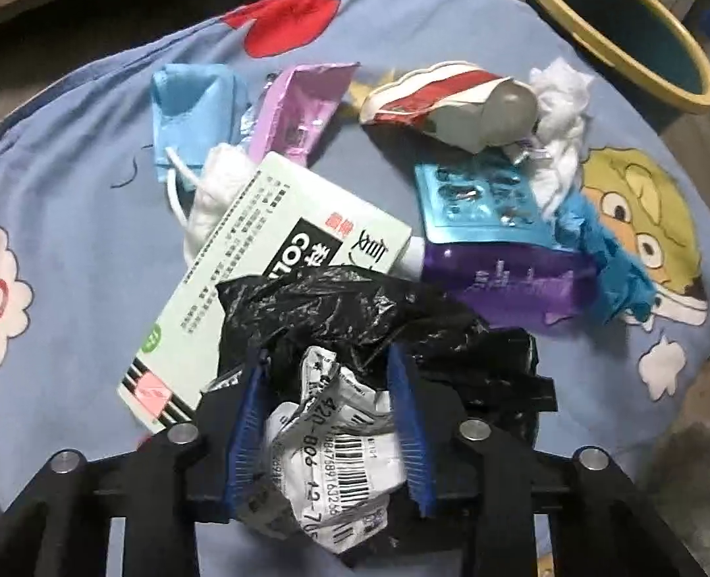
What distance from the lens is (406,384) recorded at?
0.320ft

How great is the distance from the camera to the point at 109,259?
7.27 inches

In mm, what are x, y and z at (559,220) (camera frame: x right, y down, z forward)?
(110, -34, 195)

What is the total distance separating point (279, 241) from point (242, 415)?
0.275ft

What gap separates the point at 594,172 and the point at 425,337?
7.94 inches

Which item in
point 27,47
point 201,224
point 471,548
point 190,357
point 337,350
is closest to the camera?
point 471,548

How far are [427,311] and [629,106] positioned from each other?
0.956 ft

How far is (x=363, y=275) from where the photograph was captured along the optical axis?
136 millimetres

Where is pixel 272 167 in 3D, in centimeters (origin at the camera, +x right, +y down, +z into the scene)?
(-3.5, -5.1, 16.4)

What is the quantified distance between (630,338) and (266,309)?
0.204 metres

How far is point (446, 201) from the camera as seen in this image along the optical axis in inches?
7.56

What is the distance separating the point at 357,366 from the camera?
11.9 centimetres

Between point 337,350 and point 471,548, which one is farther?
point 337,350

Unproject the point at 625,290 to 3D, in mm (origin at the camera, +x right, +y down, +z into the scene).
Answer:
(133, 4, 168)

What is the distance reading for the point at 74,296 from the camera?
175 mm

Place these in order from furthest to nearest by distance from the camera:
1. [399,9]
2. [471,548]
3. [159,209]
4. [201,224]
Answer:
[399,9]
[159,209]
[201,224]
[471,548]

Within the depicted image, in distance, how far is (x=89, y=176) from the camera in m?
0.196

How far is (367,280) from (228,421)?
69 millimetres

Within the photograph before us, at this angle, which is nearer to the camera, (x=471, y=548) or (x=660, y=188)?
(x=471, y=548)

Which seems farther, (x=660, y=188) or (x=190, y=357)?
(x=660, y=188)

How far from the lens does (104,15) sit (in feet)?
1.807

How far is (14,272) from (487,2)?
16.30 inches

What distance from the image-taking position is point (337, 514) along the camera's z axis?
97 millimetres
